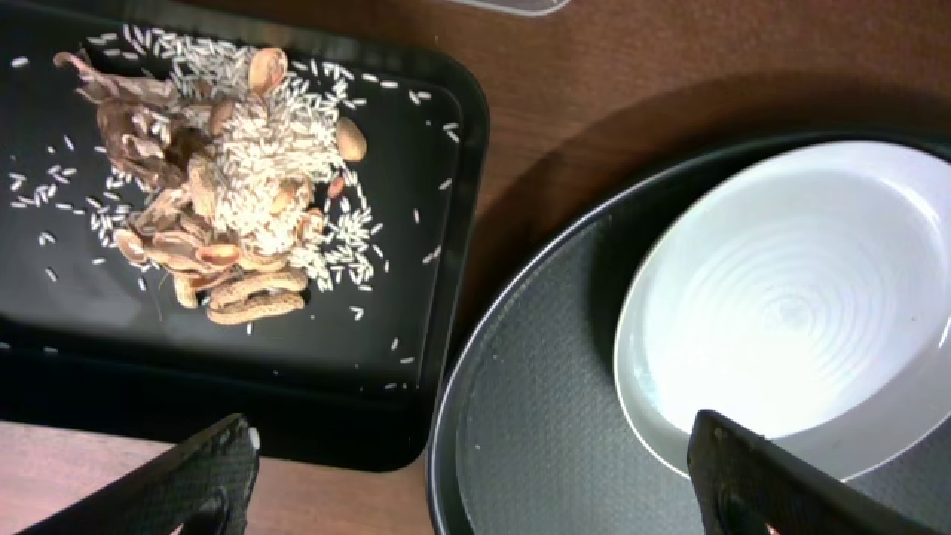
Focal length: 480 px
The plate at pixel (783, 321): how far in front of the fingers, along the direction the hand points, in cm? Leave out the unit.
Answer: 14.3
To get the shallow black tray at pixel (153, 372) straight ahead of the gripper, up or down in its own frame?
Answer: down
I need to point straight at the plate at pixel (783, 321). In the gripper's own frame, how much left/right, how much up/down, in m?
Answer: right 0.162, down 0.063
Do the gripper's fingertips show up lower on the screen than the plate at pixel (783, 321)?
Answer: yes
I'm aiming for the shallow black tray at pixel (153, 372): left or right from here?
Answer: left
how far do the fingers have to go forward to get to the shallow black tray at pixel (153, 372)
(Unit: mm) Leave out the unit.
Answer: 131
